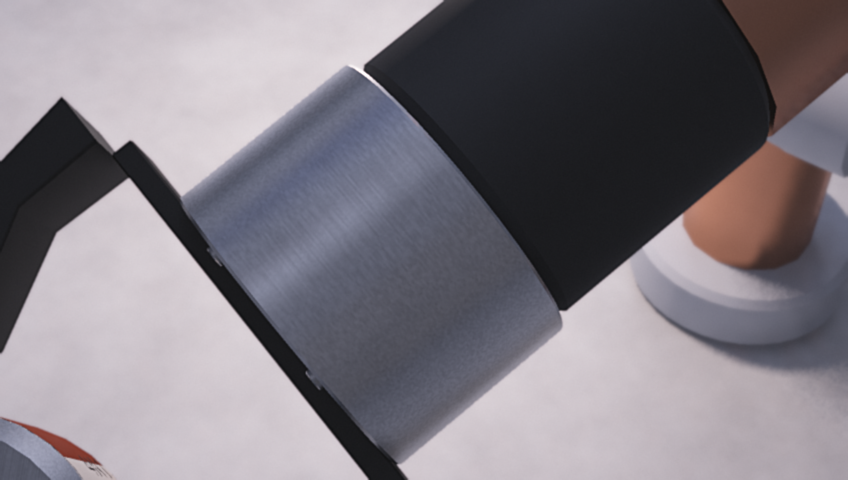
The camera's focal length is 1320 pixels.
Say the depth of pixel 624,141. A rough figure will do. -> 27 cm
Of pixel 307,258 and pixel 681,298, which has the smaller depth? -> pixel 307,258
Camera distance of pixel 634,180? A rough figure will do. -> 27 cm
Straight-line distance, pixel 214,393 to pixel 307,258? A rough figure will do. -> 44 cm
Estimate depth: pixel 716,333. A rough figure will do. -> 70 cm
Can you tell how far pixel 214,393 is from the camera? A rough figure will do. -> 68 cm
